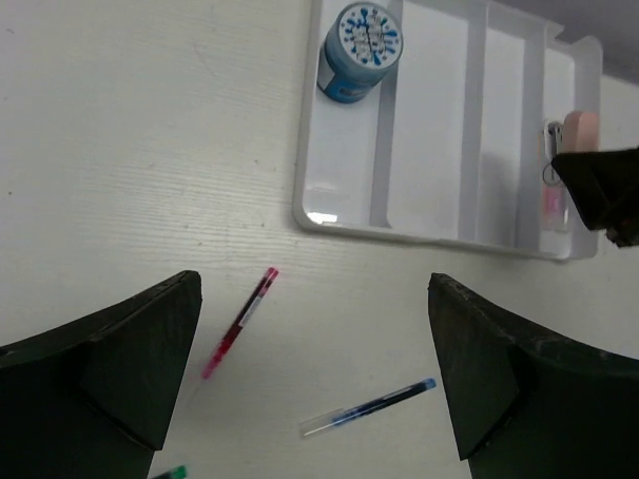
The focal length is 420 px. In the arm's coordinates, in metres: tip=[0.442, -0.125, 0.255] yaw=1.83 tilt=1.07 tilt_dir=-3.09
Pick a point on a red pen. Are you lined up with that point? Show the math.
Red pen: pixel (231, 336)
Going straight down, the gripper lands at: (230, 291)
Offset right in the image ≈ 0.001 m
Offset up in the image ≈ -0.039 m
Image right, in the arm's axes = (cos(yaw), sin(yaw)) = (cos(1.83), sin(1.83)) = (-0.256, 0.967)
Image up, in the arm's axes = (-sin(yaw), cos(yaw)) = (-0.967, -0.256)
Move = offset right × image right + offset up × image up = 0.001 × (-0.256, 0.967) + (-0.039) × (-0.967, -0.256) = (0.037, 0.011) m
Goal = tip + move = (0.442, -0.125) + (0.037, 0.011) = (0.479, -0.114) m
Length of the move = √(0.037² + 0.011²) = 0.039 m
Lined up (within 0.02 m)? 0.039 ≥ 0.02, so no
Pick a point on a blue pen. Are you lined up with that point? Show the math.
Blue pen: pixel (336, 418)
Going straight down, the gripper lands at: (230, 291)
Offset right in the image ≈ 0.101 m
Offset up in the image ≈ -0.118 m
Image right, in the arm's axes = (cos(yaw), sin(yaw)) = (cos(1.83), sin(1.83)) = (-0.256, 0.967)
Image up, in the arm's axes = (-sin(yaw), cos(yaw)) = (-0.967, -0.256)
Move = offset right × image right + offset up × image up = 0.101 × (-0.256, 0.967) + (-0.118) × (-0.967, -0.256) = (0.088, 0.128) m
Goal = tip + move = (0.442, -0.125) + (0.088, 0.128) = (0.530, 0.003) m
Length of the move = √(0.088² + 0.128²) = 0.155 m
Lined up (within 0.02 m)? 0.155 ≥ 0.02, so no
